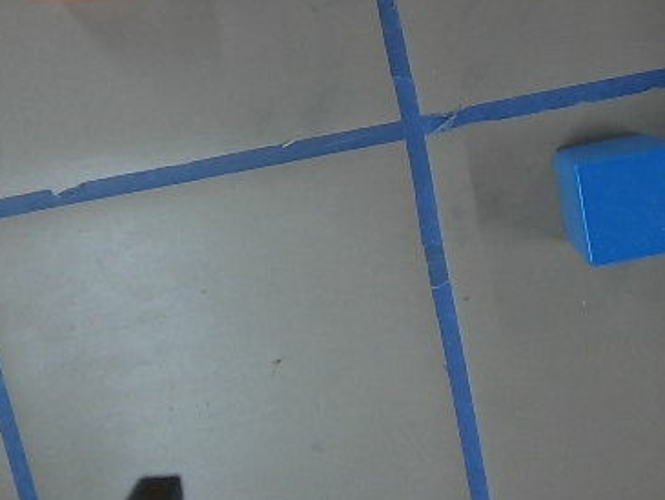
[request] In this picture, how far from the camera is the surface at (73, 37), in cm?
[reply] Roughly 43 centimeters
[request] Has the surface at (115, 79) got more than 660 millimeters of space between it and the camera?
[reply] No
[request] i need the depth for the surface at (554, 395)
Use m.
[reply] Roughly 0.45 meters
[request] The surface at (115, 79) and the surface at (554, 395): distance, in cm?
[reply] Roughly 28 centimeters
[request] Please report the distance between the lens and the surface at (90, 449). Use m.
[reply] Roughly 0.48 meters
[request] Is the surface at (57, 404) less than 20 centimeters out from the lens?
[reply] No
